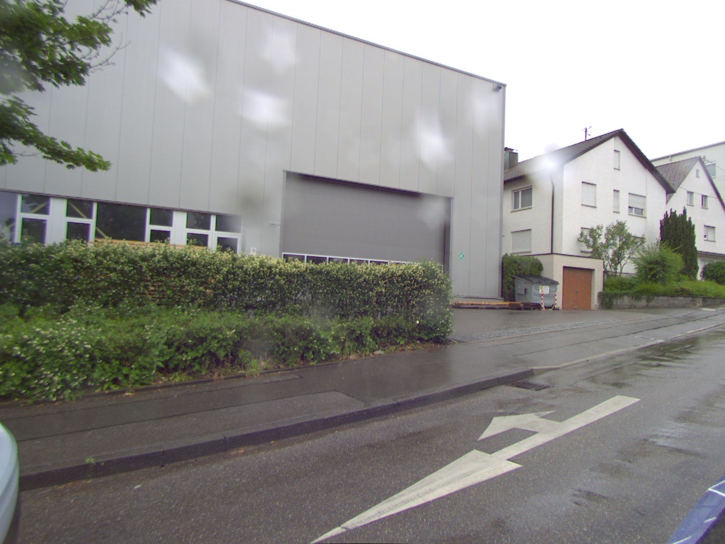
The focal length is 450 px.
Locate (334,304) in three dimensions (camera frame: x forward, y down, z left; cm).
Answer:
(827, 57, 51)

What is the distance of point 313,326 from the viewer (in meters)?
6.98

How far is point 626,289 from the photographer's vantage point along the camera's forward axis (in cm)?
2317

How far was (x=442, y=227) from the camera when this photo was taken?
69.6 feet

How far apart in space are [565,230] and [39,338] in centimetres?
2663

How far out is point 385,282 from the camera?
8.64 metres

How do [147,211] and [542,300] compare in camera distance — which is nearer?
[147,211]

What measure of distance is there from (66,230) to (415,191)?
13515 mm

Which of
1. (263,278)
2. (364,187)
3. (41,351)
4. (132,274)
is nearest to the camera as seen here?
(41,351)

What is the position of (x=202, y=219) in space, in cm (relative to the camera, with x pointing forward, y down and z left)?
(1637, -186, 584)

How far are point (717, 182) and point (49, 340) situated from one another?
62915mm

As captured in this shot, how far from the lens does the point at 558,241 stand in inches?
1057

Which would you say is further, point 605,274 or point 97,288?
point 605,274

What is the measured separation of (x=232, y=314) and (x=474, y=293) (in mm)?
15937

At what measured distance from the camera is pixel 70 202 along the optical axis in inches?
688

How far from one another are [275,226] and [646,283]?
18561 mm

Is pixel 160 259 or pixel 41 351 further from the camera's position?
pixel 160 259

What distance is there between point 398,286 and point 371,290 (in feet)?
2.02

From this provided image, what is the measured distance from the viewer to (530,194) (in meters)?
29.5

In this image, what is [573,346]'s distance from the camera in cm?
946

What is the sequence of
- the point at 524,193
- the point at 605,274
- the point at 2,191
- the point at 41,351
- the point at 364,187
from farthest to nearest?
the point at 524,193 → the point at 605,274 → the point at 364,187 → the point at 2,191 → the point at 41,351

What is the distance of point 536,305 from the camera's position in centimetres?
2037

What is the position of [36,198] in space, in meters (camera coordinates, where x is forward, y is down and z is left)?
(17.05, -2.70, 12.39)
